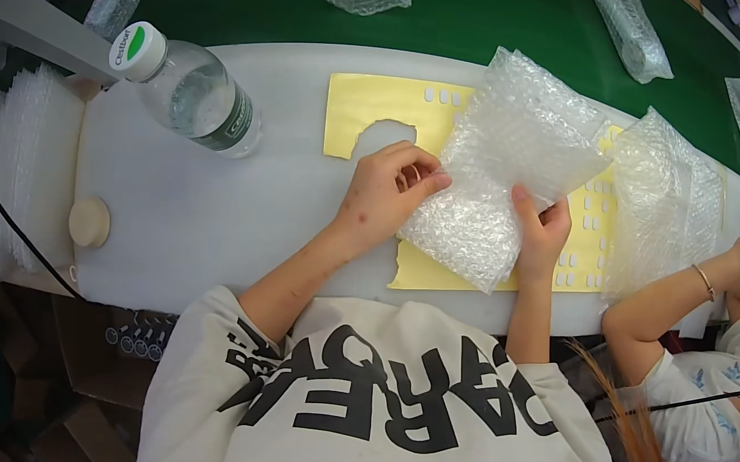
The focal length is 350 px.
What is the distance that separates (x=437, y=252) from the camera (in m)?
0.320

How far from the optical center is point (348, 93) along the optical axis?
1.182 feet

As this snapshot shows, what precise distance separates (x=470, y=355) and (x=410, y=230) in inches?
5.14

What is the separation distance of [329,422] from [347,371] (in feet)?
0.158

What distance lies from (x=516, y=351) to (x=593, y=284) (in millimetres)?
147

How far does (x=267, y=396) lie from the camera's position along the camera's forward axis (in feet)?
0.687

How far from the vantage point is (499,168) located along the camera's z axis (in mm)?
314

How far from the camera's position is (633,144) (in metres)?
0.321

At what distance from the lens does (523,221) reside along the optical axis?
32.6cm

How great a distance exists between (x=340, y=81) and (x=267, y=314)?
259 millimetres

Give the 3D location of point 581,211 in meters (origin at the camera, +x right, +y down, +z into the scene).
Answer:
(0.270, -0.030, 0.383)

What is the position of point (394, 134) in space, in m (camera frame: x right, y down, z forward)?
(0.025, -0.106, 0.368)

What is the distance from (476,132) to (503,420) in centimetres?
24.9

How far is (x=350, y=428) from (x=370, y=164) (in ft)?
0.692

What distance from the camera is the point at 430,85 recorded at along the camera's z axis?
1.191 ft

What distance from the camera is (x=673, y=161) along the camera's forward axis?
384mm

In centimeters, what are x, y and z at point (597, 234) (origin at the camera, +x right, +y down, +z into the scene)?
(29.9, -0.2, 38.5)

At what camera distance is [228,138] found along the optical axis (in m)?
0.274
